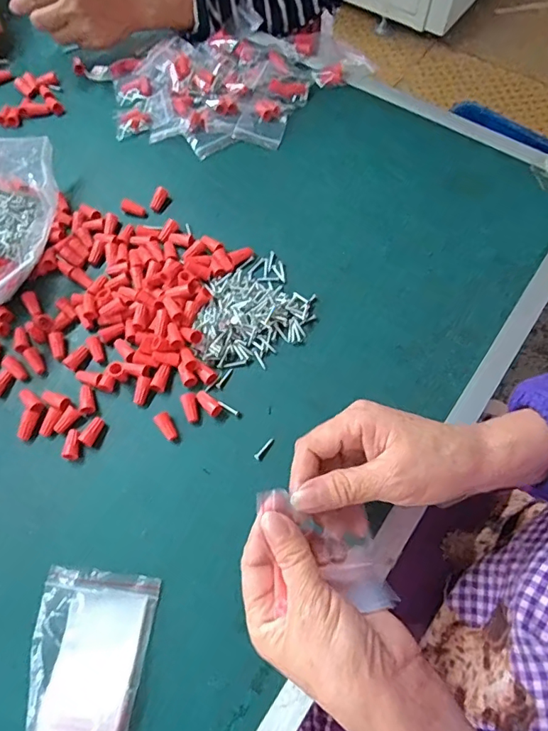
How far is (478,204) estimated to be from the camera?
1.526 feet

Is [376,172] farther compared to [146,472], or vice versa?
[376,172]

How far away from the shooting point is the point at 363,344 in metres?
0.41

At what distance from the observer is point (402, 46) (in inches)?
72.13

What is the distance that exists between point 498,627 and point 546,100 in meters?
2.06

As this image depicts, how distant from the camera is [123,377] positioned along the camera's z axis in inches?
15.38

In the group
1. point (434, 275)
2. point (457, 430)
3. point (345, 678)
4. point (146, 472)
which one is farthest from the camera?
point (434, 275)

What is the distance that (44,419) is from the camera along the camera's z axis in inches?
14.86

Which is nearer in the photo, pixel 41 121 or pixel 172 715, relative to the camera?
pixel 172 715

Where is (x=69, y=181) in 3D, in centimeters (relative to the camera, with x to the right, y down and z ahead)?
(-21.5, -19.4, 50.5)

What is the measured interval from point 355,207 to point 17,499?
0.39m

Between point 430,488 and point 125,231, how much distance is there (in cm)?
34.9

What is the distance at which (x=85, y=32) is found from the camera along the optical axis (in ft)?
1.71

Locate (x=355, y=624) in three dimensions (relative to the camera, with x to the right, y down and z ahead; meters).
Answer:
(0.042, 0.135, 0.249)

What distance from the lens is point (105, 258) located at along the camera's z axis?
0.44m

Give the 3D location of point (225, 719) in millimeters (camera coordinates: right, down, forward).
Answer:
(-31, 224, 303)

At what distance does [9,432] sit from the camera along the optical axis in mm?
386

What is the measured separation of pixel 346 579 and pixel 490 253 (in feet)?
1.03

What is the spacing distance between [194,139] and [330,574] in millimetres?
434

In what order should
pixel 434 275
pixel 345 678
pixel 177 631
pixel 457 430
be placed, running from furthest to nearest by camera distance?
pixel 434 275 → pixel 177 631 → pixel 457 430 → pixel 345 678

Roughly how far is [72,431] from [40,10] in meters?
0.45

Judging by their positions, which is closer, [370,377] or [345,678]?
[345,678]

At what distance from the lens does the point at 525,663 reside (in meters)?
0.28
